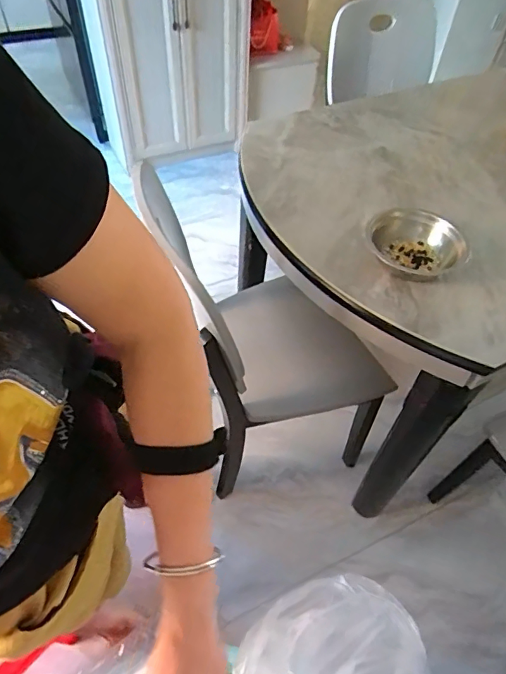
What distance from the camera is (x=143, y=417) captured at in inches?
13.13

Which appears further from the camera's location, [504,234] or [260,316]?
[260,316]

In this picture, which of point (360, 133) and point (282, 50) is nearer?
point (360, 133)

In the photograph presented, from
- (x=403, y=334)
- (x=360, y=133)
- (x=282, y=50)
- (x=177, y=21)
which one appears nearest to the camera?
(x=403, y=334)

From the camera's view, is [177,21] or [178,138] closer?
[177,21]

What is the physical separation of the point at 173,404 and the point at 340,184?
2.798ft

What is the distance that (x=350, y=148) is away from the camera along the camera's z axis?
113.0cm

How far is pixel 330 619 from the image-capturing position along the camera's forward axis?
520 millimetres

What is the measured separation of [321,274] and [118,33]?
160.4 centimetres

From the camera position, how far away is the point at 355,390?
3.540 feet

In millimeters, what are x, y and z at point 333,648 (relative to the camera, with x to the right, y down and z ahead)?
(88, 339, 509)

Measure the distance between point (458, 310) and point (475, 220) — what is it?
33.3cm

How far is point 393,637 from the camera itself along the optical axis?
18.79 inches

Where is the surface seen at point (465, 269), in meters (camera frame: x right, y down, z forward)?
(0.397, -0.127, 0.875)

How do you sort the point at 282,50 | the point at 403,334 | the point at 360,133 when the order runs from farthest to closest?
the point at 282,50
the point at 360,133
the point at 403,334

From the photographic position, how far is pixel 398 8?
1.416m

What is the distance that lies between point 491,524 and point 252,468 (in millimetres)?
790

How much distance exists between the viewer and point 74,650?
109.0 centimetres

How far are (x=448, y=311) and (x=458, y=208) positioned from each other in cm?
36.4

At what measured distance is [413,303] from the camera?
31.44 inches

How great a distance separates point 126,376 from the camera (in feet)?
1.072

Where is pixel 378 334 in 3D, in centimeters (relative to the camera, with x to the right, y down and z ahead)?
(21.7, -0.5, 80.7)

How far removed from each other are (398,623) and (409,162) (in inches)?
37.51
